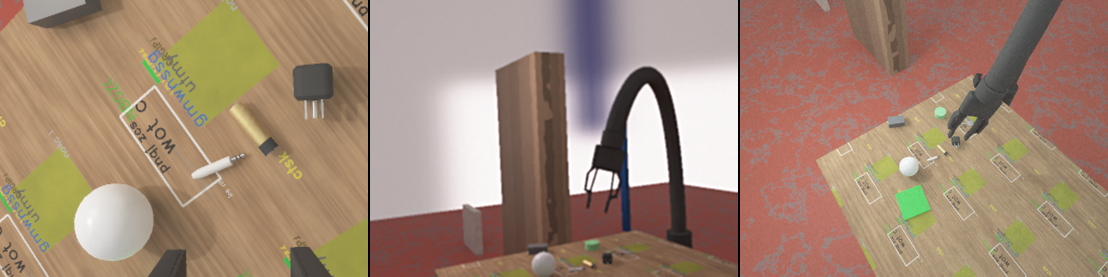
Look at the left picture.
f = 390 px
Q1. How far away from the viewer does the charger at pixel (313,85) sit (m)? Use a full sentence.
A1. In camera coordinates, the charger at pixel (313,85) has a depth of 0.283 metres.

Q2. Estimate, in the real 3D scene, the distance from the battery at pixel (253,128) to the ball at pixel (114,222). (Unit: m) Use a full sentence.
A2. Measured point to point, the battery at pixel (253,128) and the ball at pixel (114,222) are 0.136 metres apart.

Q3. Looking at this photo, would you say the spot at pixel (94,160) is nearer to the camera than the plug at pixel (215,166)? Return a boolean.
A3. False

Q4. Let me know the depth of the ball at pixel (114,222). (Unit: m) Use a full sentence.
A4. In this image, the depth of the ball at pixel (114,222) is roughly 0.320 metres.

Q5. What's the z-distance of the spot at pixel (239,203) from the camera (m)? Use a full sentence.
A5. The camera is separated from the spot at pixel (239,203) by 0.342 metres.

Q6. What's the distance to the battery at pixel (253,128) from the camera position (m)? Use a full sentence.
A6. The distance between the camera and the battery at pixel (253,128) comes out to 0.318 metres.

